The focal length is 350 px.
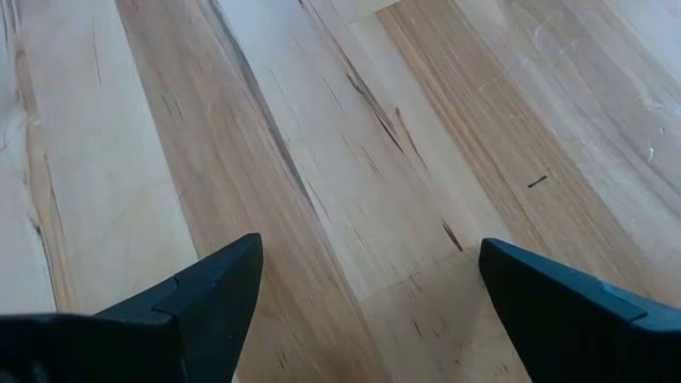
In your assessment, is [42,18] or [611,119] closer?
[611,119]

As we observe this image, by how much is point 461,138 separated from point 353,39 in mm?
61

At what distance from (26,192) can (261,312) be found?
110 mm

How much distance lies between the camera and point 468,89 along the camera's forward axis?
132mm

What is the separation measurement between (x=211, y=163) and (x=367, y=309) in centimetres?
8.0

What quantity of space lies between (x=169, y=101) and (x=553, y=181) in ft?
0.50

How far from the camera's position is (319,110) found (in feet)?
0.45

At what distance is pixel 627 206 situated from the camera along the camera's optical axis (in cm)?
11.5

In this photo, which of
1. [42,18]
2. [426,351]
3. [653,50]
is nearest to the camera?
[426,351]

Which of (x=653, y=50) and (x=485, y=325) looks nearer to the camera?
(x=485, y=325)

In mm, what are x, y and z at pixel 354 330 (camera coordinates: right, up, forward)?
(3, -45, 112)

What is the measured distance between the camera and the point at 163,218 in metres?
0.13

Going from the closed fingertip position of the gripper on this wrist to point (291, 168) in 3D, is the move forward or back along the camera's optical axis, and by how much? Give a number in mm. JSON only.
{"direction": "forward", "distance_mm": 21}

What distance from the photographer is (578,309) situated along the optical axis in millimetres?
71

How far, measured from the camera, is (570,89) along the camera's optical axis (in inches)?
5.05

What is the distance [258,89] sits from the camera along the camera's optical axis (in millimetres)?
141

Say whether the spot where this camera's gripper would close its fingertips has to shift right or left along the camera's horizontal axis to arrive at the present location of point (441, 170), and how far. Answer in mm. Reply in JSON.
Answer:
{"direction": "right", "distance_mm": 24}

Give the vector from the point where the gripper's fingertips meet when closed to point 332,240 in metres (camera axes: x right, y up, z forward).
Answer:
(-0.015, 0.002, 0.012)

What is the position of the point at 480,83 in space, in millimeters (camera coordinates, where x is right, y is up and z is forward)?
(52, 42, 132)

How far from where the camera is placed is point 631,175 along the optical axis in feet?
0.39

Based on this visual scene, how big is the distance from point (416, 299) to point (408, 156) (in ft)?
0.17

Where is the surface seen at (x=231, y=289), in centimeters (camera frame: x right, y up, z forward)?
(-2.6, -2.2, 7.8)

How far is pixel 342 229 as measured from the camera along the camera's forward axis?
0.399 ft

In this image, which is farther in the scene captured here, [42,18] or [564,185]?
[42,18]

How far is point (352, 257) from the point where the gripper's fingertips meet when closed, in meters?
0.01

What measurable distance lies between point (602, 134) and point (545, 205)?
0.115 feet

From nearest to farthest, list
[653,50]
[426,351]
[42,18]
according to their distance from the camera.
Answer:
[426,351]
[653,50]
[42,18]
